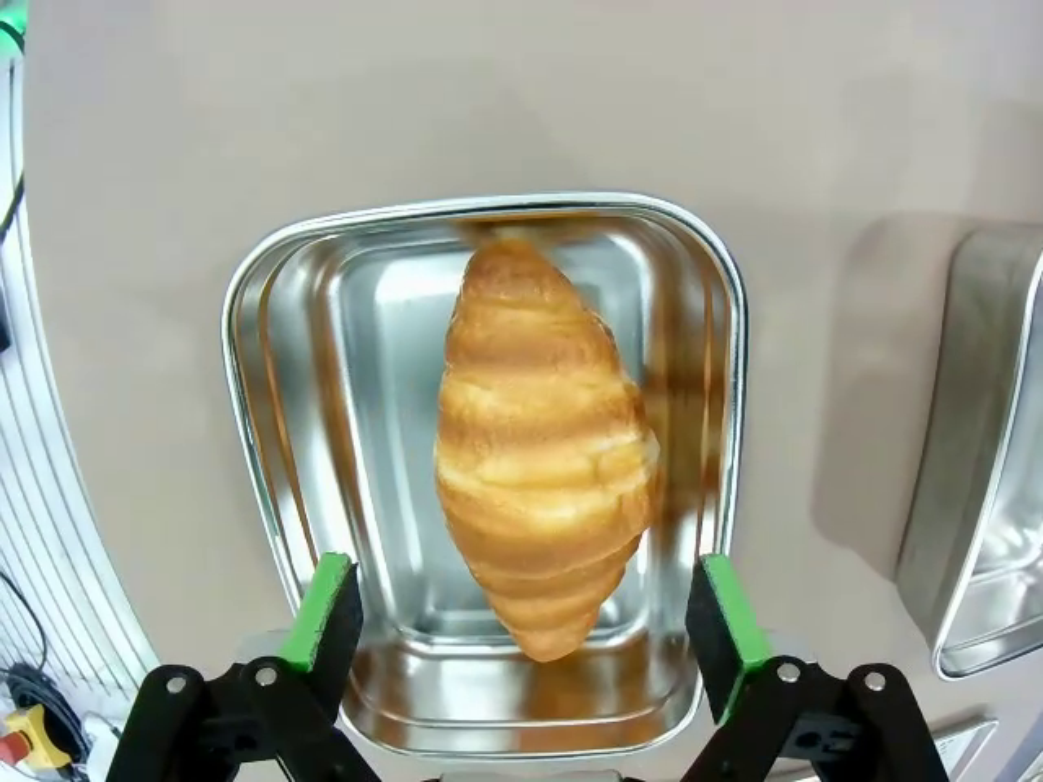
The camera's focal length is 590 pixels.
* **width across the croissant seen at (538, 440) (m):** 0.06
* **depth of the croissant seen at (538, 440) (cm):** 16
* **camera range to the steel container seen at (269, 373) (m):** 0.15
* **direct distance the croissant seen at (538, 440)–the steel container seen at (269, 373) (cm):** 8
